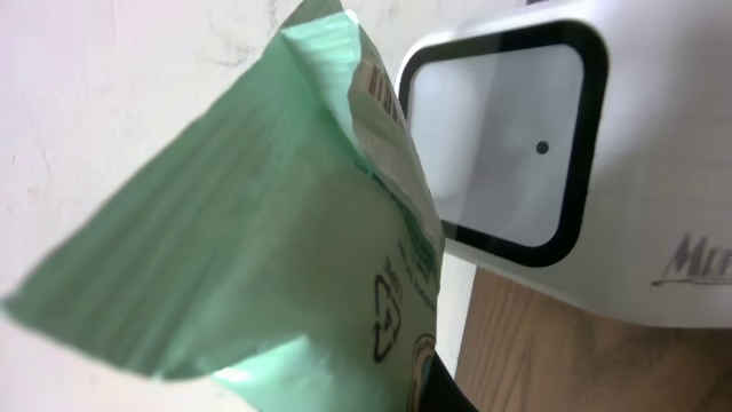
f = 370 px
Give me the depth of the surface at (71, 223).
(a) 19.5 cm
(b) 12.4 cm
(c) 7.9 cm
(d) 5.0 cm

a

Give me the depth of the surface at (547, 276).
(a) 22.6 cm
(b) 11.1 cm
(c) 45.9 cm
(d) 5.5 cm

b

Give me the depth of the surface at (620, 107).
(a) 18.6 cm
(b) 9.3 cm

b

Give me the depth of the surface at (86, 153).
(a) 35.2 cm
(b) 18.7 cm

b

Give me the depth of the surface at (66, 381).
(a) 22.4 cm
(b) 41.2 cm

a

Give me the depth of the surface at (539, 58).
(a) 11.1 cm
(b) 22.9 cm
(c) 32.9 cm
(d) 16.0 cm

a

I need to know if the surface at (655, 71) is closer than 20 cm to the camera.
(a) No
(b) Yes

b

